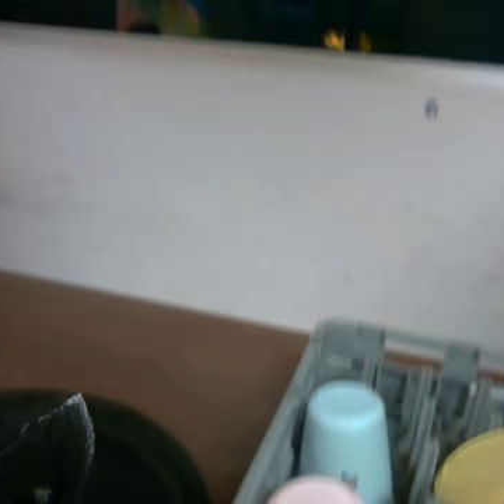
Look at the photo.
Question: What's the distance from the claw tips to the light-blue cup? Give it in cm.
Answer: About 24.4cm.

